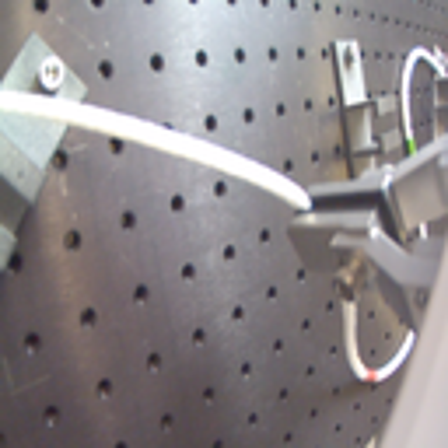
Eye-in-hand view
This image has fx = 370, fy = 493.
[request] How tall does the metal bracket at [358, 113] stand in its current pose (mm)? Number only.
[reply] 31
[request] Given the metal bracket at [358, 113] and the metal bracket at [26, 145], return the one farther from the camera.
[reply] metal bracket at [358, 113]
